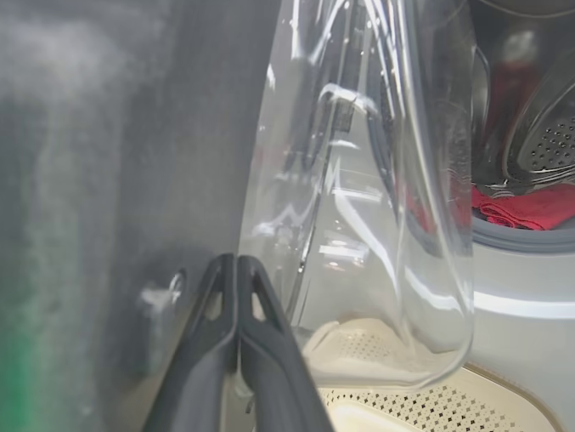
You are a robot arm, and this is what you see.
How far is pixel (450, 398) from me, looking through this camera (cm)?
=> approx. 57.7 centimeters
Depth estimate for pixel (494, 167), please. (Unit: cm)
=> approx. 52.1 centimeters
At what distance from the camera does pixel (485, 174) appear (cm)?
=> approx. 52.8 centimeters
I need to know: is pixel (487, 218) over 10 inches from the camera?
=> yes
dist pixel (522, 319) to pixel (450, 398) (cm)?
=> approx. 14.9 centimeters
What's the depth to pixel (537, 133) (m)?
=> approx. 0.488 meters
